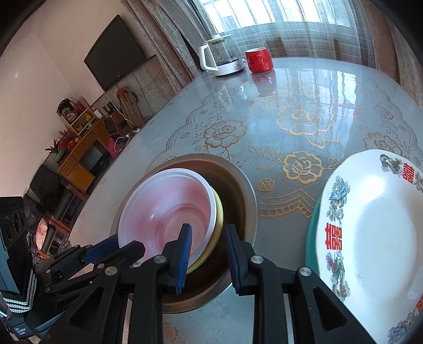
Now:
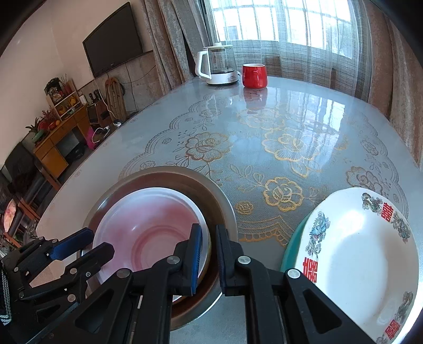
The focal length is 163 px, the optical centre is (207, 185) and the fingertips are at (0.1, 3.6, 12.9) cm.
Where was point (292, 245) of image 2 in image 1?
[315, 215]
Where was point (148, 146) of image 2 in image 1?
[169, 143]
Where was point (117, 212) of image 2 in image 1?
[137, 199]
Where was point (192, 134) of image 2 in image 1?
[208, 124]
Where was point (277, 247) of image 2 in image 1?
[301, 219]
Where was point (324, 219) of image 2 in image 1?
[343, 183]
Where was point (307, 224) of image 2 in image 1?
[326, 189]
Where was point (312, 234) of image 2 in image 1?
[332, 199]
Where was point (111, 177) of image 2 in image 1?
[136, 177]
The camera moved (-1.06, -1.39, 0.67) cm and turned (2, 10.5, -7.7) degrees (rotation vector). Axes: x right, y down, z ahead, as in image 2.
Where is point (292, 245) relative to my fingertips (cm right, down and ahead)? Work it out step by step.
Match in image 1: (315, 215)
Lens distortion: too large to triangulate
Depth by eye ≈ 13.9 cm
Right of the camera ≈ 8.4 cm
Down from the camera ≈ 6.0 cm
Offset = (right, down, depth) − fingertips = (8.4, 6.0, 13.9) − (0.1, 3.6, 12.9) = (8.3, 2.4, 1.0) cm
Between the fingers? no
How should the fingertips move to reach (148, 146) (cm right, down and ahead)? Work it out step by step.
Match in image 1: (169, 143)
Lens distortion: small
Without the rotation = (169, 143) rotated by (-2, -10.5, 7.7) degrees = (142, 140)
Disparity in x = 142 − 148 = -6 px, too small to triangulate
Depth by eye ≈ 32.7 cm
Right of the camera ≈ -12.7 cm
Down from the camera ≈ -8.3 cm
Offset = (right, down, depth) − fingertips = (-12.7, -8.3, 32.7) − (0.1, 3.6, 12.9) = (-12.8, -11.9, 19.8) cm
Between the fingers? no
